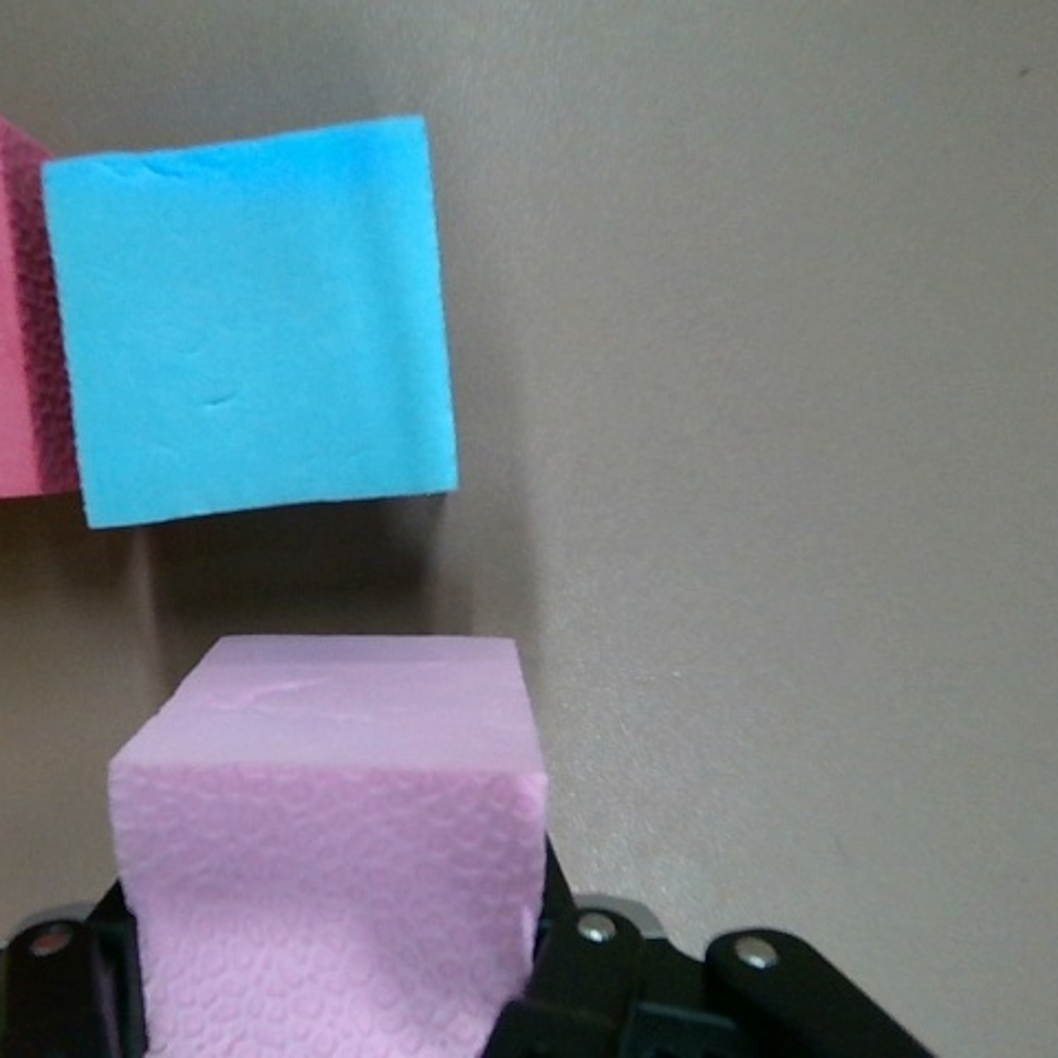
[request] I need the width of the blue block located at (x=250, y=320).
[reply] 2.3 in.
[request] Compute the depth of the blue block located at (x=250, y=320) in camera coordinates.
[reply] 5.2 in.
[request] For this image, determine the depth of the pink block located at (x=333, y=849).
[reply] 4.4 in.
